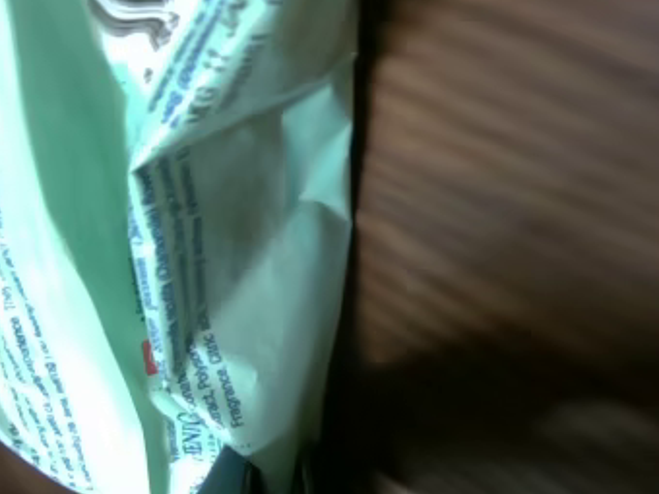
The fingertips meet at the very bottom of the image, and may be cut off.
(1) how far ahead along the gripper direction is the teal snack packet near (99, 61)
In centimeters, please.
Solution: Roughly 1.0 cm
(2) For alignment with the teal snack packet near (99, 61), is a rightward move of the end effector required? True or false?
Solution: False
